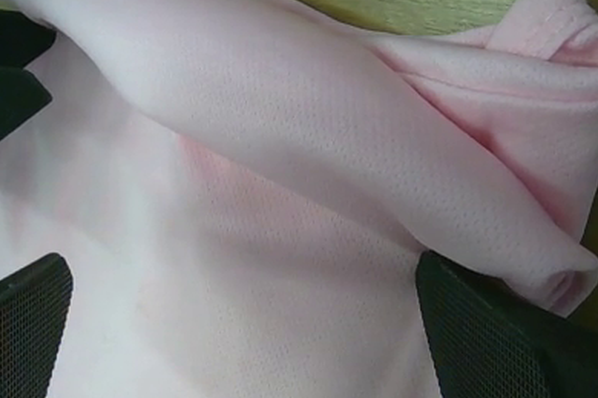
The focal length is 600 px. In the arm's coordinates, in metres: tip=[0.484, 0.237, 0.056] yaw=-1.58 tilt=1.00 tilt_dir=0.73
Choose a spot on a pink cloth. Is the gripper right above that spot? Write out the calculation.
Pink cloth: at (252, 293)
Going straight down, the gripper lands at: (297, 246)
Gap right in the picture: about -0.013 m
Gap up in the picture: about -0.016 m
Picture right, in the arm's axes = (cos(yaw), sin(yaw)) = (cos(-1.58), sin(-1.58)) = (-0.009, -1.000)
Picture up, in the arm's axes = (-sin(yaw), cos(yaw)) = (1.000, -0.009)
Move = gap right * picture right + gap up * picture up = -0.013 * (-0.009, -1.000) + (-0.016) * (1.000, -0.009) = (-0.016, 0.013) m
Goal = tip + move = (0.484, 0.237) + (-0.016, 0.013) = (0.468, 0.250) m
Distance to move = sqrt((-0.016)^2 + 0.013^2) = 0.021 m
Lined up (within 0.02 m)? 0.021 >= 0.02, so no
